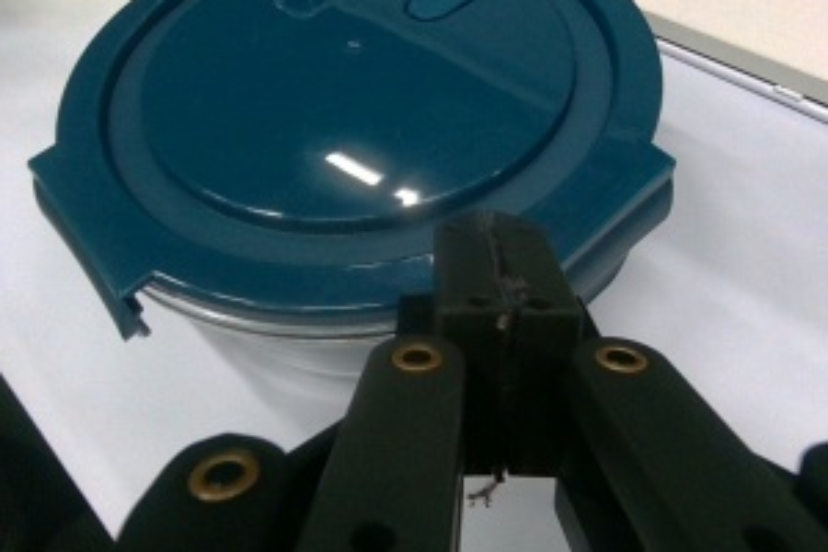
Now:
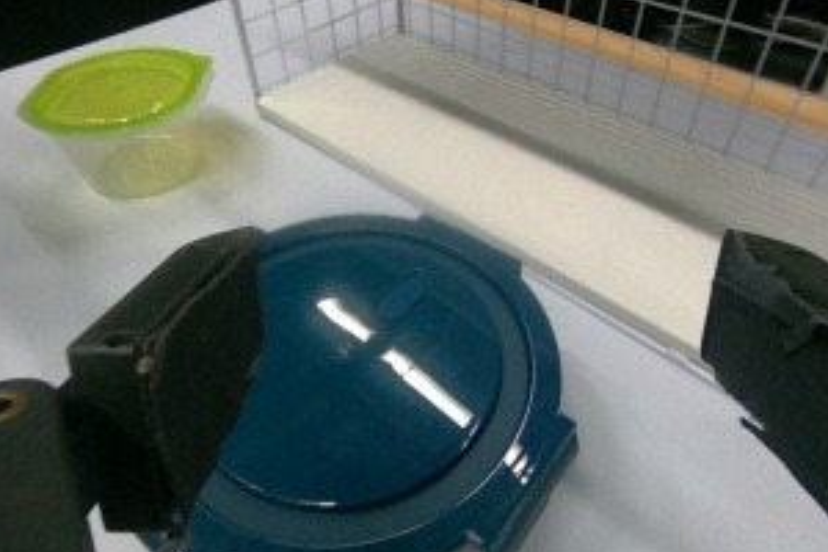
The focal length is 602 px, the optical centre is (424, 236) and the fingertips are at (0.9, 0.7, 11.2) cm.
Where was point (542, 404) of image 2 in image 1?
[629, 129]
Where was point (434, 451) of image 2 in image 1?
[493, 152]
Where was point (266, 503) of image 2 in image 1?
[235, 220]
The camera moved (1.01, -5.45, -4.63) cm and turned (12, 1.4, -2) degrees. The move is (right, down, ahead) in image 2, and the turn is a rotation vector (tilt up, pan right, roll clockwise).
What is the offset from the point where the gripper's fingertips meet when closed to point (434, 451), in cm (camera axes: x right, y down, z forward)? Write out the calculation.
Same point in image 1: (493, 152)
Lens distortion: small
Without the rotation = (493, 152) rotated by (-12, -1.4, 2) degrees = (478, 281)
Shift in y = 281 − 451 = -170 px
Pixels from centre = 281 − 236 = 45 px
Depth = (focal length × move down − pixels from centre × move ahead) ÷ shift = (602 × (-5.45) − 45 × (-4.63)) ÷ (-170) = (-3280.9 − (-208.35)) ÷ (-170) = -3072.55 ÷ (-170) = 18.1 cm
Right of the camera = (x − centre x) × depth ÷ focal length = (434 − 424) × 18.1 ÷ 602 = 0.3 cm
Down from the camera = (y − centre y) × depth ÷ focal length = (451 − 236) × 18.1 ÷ 602 = 6.5 cm
From the fingertips = (right, down, depth) − fingertips = (0.3, 6.5, 18.1) − (0.9, 0.7, 11.2) = (-0.6, 5.8, 6.9) cm
Between the fingers? no
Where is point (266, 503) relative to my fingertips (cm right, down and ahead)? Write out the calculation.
Same point in image 1: (235, 220)
Lens distortion: small
Without the rotation = (235, 220) rotated by (-12, -1.4, 2) degrees = (214, 341)
Shift in y = 341 − 503 = -162 px
Pixels from centre = 341 − 236 = 105 px
Depth = (focal length × move down − pixels from centre × move ahead) ÷ shift = (602 × (-5.45) − 105 × (-4.63)) ÷ (-162) = (-3280.9 − (-486.15)) ÷ (-162) = -2794.75 ÷ (-162) = 17.3 cm
Right of the camera = (x − centre x) × depth ÷ focal length = (266 − 424) × 17.3 ÷ 602 = -4.5 cm
Down from the camera = (y − centre y) × depth ÷ focal length = (503 − 236) × 17.3 ÷ 602 = 7.7 cm
From the fingertips = (right, down, depth) − fingertips = (-4.5, 7.7, 17.3) − (0.9, 0.7, 11.2) = (-5.4, 7.0, 6.1) cm
Between the fingers? no
